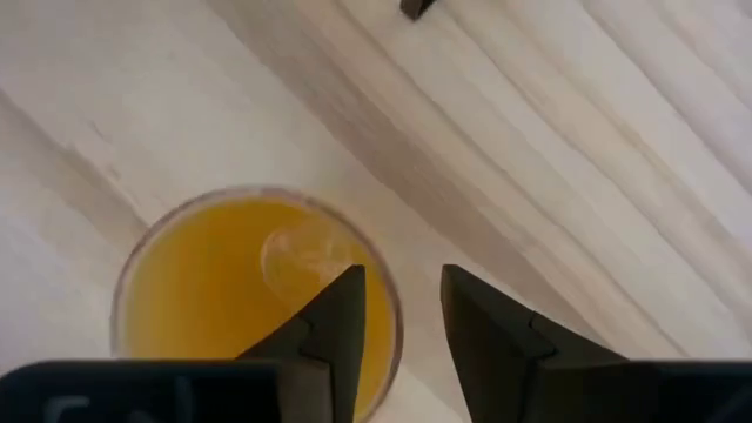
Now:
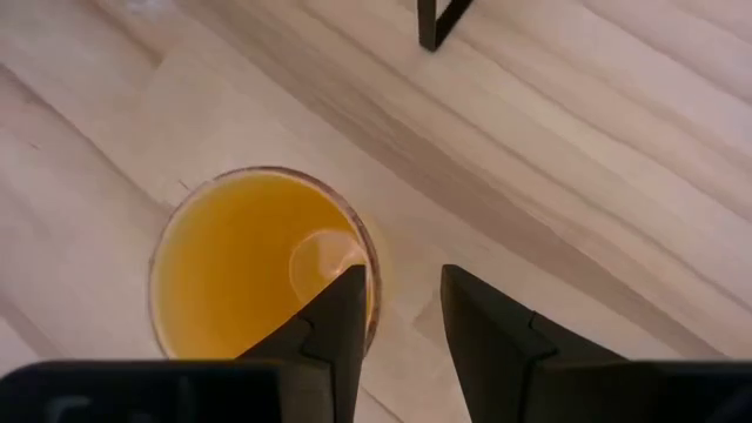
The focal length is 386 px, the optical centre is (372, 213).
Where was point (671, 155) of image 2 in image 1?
[625, 176]
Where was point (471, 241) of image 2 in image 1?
[425, 237]
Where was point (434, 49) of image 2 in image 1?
[416, 17]
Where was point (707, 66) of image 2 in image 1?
[676, 93]
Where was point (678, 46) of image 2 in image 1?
[656, 66]
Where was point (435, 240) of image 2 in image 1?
[388, 232]
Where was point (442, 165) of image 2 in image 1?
[406, 153]
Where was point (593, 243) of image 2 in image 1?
[540, 252]
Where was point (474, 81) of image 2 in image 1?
[453, 64]
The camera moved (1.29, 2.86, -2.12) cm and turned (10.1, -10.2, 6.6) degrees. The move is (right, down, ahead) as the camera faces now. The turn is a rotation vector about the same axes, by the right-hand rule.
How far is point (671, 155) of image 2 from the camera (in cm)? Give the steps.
Match in image 1: (625, 176)
Lens distortion: small
Corrected for the turn = (625, 176) rotated by (-10.1, 10.2, -6.6) degrees = (731, 207)
Parallax in x = 731 - 671 = 60 px
Pixels from centre = 731 - 372 = 359 px
Depth = (focal length · move right - pixels from centre · move ahead) / parallax = (386 · 1.29 - 359 · (-2.12)) / 60 = (497.94 - (-761.08)) / 60 = 1259.02 / 60 = 21.0 cm
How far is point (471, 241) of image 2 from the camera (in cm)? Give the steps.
Match in image 1: (425, 237)
Lens distortion: small
Corrected for the turn = (425, 237) rotated by (-10.1, 10.2, -6.6) degrees = (507, 298)
Parallax in y = 298 - 241 = 57 px
Pixels from centre = 298 - 213 = 85 px
Depth = (focal length · move down - pixels from centre · move ahead) / parallax = (386 · 2.86 - 85 · (-2.12)) / 57 = (1103.96 - (-180.2)) / 57 = 1284.16 / 57 = 22.5 cm
